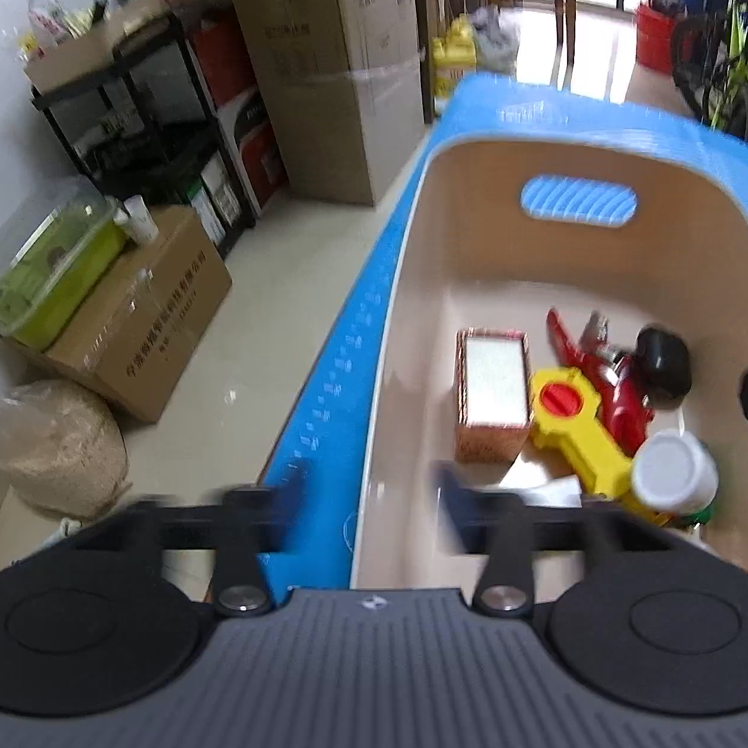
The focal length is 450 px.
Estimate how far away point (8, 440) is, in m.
0.601
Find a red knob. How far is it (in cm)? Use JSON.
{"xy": [559, 399], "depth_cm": 23.9}
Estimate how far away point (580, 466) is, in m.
0.218
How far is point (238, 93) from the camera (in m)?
0.840
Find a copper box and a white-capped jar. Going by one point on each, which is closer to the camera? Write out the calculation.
Copper box: at (494, 385), depth ~ 21.6 cm
White-capped jar: at (673, 471), depth ~ 16.7 cm
Depths: 16.7 < 21.6
Closer to the camera: white-capped jar
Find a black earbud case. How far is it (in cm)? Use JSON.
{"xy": [664, 361], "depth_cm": 24.2}
